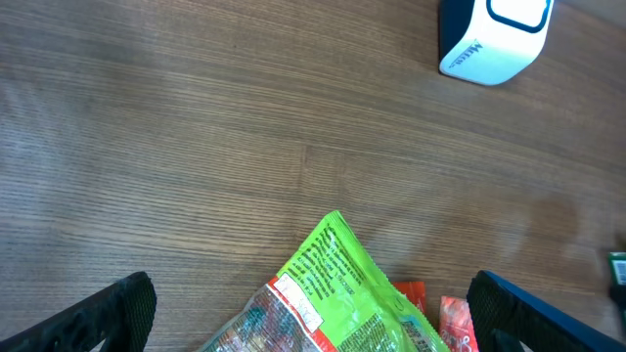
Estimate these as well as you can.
The alignment correction needed for the green packet near 329,307 in the gripper's own frame is 0 inches to the right and 4 inches down.
I need to move sideways to line up with the red packet near 412,287, and the move is 3 inches to the right.
The remaining forward travel before the fingers are even with the red packet near 412,287 is 5 inches.
Measured along the approach axis, the fingertips are short of the green packet near 329,307 by 4 inches.
